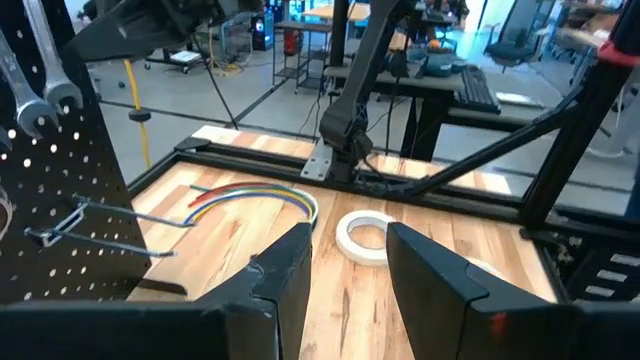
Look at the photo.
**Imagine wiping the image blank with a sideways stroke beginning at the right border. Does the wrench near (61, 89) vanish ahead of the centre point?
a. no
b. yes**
a

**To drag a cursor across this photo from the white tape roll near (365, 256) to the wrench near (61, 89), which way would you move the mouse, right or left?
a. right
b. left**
b

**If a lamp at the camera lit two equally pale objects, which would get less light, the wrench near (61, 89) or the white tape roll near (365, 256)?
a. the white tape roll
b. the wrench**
a

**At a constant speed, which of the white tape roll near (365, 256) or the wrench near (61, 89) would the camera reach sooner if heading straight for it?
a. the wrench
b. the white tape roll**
a

